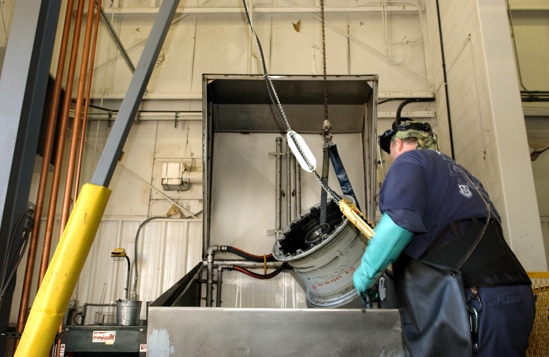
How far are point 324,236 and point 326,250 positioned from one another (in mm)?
141

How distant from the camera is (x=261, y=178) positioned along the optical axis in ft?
11.7

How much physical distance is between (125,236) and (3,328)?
1966 millimetres

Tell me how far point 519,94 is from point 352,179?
5.00 feet

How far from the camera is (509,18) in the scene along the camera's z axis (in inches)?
164

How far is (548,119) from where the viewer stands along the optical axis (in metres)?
3.92

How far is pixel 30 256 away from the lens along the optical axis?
2723 mm

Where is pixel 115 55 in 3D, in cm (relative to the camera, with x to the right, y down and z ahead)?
(-200, -155, 459)

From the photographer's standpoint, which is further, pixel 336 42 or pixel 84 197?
pixel 336 42

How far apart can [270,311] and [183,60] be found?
12.3ft

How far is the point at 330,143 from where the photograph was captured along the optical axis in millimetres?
2736

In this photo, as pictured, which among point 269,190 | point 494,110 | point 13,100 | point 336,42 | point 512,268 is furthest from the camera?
point 336,42

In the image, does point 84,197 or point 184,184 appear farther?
point 184,184

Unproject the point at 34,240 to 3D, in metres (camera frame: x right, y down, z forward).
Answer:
(-1.74, 0.45, 2.65)

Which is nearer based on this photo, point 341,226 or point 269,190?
point 341,226

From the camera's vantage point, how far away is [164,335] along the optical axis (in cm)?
151

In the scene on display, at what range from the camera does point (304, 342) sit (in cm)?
153

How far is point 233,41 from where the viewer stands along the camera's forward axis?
4.59 metres

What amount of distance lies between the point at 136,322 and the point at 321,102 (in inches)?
103

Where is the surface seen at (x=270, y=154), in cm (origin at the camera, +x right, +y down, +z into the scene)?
(-4, -23, 362)

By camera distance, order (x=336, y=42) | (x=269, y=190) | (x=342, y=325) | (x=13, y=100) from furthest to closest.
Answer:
(x=336, y=42)
(x=269, y=190)
(x=13, y=100)
(x=342, y=325)

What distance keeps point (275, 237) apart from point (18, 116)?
2177 mm

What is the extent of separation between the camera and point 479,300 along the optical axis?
1223mm
